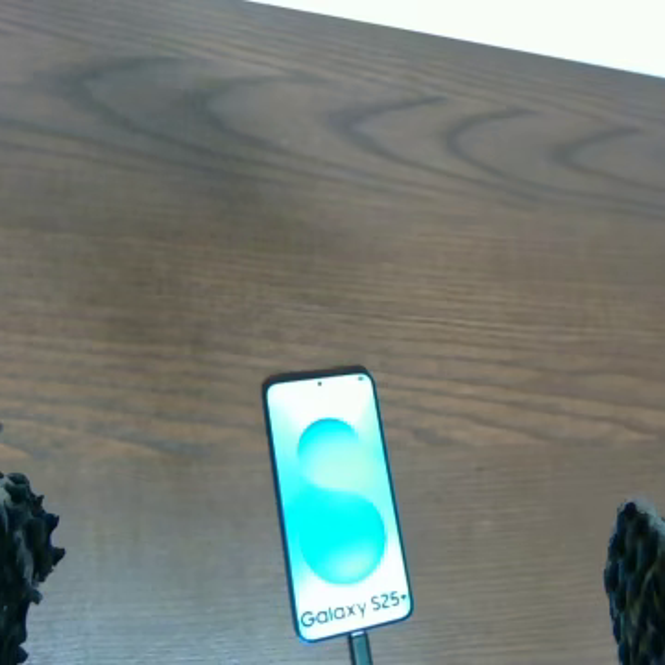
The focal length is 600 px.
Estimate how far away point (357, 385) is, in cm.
39.9
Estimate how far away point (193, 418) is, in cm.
37.3
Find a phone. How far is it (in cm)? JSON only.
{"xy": [331, 464], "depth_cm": 38.0}
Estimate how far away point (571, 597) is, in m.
0.410
